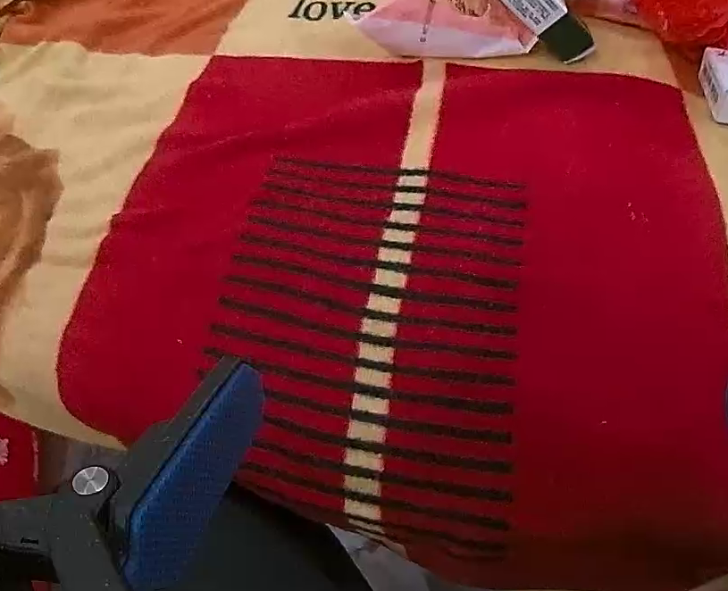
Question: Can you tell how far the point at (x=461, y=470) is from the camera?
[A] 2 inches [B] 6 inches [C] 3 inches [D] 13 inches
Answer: B

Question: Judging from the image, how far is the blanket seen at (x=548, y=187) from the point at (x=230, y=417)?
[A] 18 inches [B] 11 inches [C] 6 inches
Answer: C

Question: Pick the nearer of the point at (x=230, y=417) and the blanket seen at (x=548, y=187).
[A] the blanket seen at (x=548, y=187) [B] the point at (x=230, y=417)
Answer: B

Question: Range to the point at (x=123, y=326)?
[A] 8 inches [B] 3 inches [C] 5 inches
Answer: A

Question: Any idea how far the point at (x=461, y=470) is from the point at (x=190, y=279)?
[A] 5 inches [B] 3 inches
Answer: A

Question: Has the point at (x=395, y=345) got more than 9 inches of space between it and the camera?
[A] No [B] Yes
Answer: A

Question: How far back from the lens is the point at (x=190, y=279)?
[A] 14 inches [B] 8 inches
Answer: B

